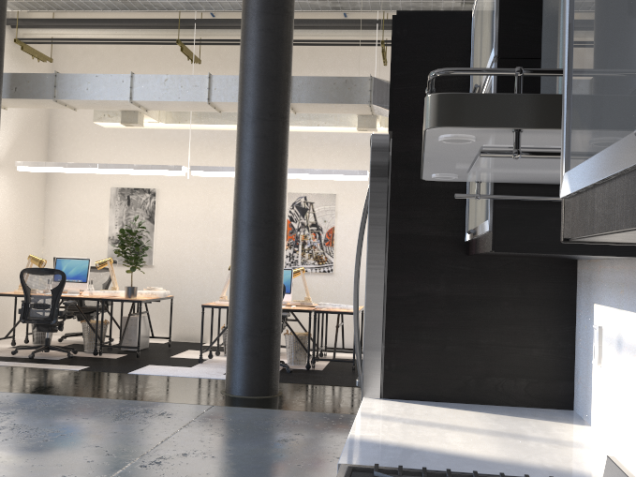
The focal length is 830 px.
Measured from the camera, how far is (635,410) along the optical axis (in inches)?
76.8

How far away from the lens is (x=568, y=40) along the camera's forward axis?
91cm

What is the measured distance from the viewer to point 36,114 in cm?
1261

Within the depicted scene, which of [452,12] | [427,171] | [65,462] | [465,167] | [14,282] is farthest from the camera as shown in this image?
[14,282]

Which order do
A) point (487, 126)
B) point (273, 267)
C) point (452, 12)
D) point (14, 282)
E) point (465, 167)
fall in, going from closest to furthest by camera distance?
point (487, 126), point (465, 167), point (452, 12), point (273, 267), point (14, 282)

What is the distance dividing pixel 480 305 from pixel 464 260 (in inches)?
6.0

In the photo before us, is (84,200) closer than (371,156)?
No

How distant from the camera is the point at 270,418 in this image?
6.95 metres

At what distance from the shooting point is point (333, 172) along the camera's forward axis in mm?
10816

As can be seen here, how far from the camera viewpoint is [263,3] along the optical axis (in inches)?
317

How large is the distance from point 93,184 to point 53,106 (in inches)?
133

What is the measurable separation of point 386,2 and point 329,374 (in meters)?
4.66

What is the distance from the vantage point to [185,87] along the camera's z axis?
356 inches

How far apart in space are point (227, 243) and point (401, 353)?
10.0 meters

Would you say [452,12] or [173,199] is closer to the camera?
[452,12]

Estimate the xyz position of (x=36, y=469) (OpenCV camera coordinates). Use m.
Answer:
(-1.71, 1.40, 5.05)

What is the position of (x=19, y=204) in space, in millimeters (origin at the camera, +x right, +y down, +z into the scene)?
(-4398, -497, 12165)

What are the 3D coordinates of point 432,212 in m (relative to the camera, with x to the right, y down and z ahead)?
(0.38, -0.09, 2.76)

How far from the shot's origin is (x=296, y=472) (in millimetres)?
5231

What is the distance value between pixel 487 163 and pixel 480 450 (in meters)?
0.88

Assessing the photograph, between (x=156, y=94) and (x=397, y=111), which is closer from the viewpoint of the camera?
(x=397, y=111)

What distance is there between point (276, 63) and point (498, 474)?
6690mm

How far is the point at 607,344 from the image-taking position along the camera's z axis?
2.25m
